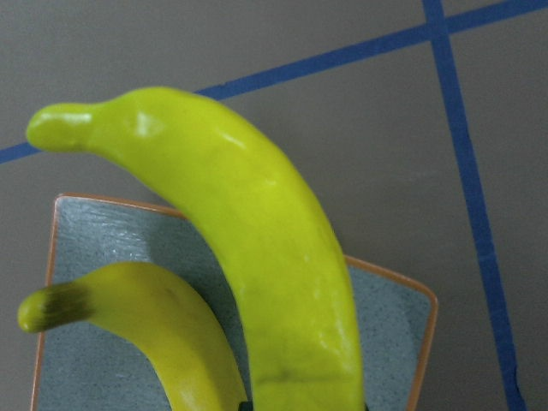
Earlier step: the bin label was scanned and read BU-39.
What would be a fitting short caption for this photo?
Two bananas above a taped surface
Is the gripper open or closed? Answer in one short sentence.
The gripper appears to be closed on a banana, though its jaws are barely in view.
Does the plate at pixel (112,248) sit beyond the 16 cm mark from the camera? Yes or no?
Yes.
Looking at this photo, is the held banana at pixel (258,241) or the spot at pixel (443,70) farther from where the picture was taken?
The spot at pixel (443,70).
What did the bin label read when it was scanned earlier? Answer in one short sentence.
The bin label read BU-39.
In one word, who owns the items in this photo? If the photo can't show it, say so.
Unknown
